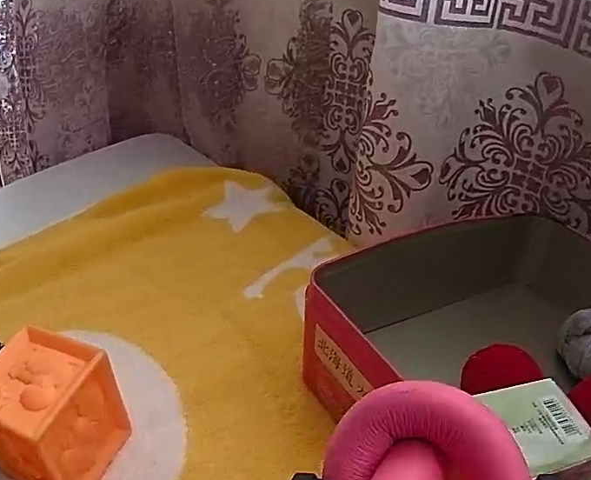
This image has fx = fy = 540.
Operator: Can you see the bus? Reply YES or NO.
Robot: NO
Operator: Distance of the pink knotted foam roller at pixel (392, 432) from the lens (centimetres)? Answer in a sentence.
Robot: The camera sees the pink knotted foam roller at pixel (392, 432) at a depth of 10.5cm.
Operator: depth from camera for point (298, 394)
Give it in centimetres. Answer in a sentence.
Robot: The distance between the lens and point (298, 394) is 26.0cm.
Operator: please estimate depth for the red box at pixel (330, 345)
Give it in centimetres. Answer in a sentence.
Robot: The photo places the red box at pixel (330, 345) at a depth of 22.8cm.
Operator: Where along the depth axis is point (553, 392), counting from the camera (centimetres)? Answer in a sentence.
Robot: The depth of point (553, 392) is 19.4cm.
